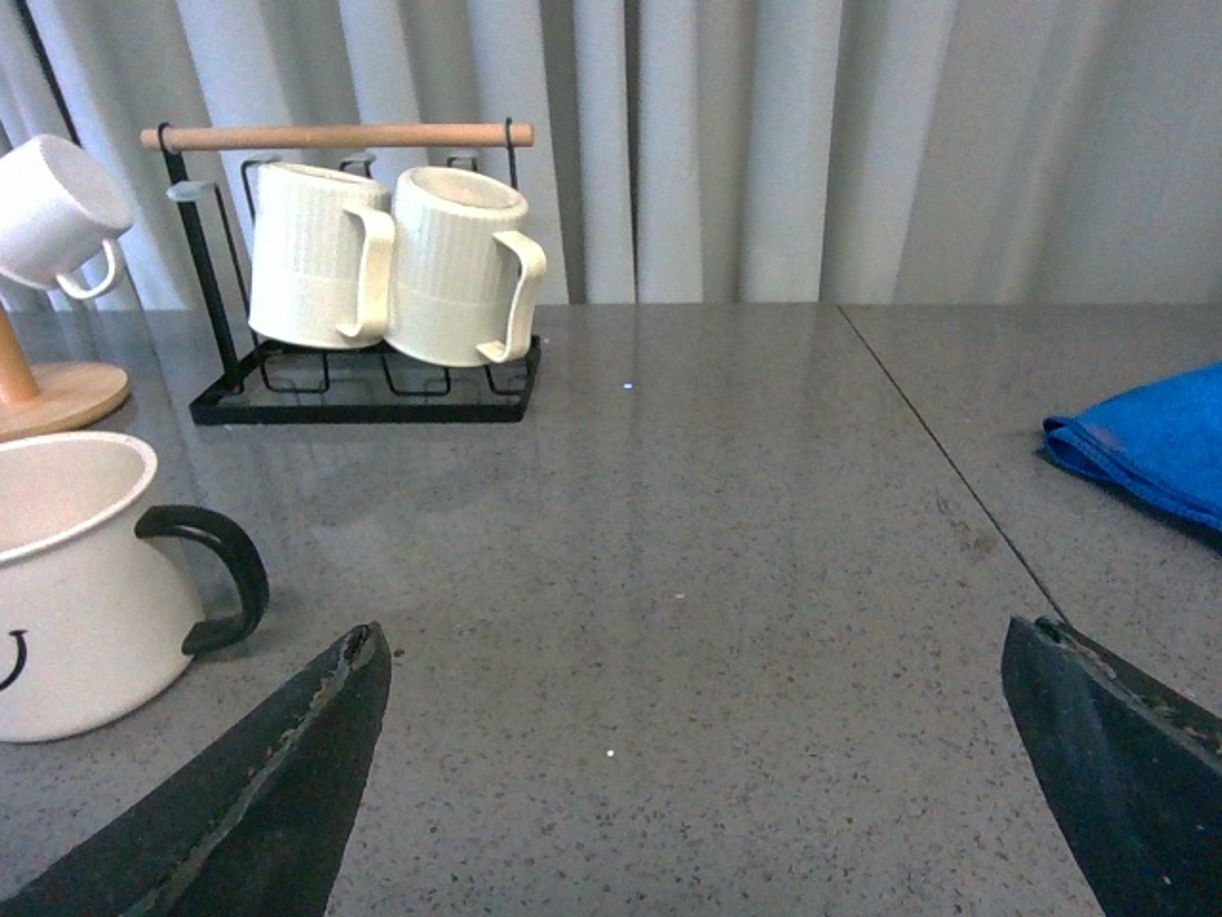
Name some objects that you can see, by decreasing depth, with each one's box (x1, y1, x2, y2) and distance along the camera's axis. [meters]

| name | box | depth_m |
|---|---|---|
| black dish rack | [141, 118, 540, 426] | 0.572 |
| wooden mug stand | [0, 308, 130, 441] | 0.535 |
| white mug | [0, 136, 134, 300] | 0.454 |
| white mug | [248, 162, 393, 350] | 0.438 |
| white mug | [386, 166, 546, 367] | 0.437 |
| blue cloth | [1043, 363, 1222, 531] | 0.428 |
| white mug | [0, 432, 267, 741] | 0.266 |

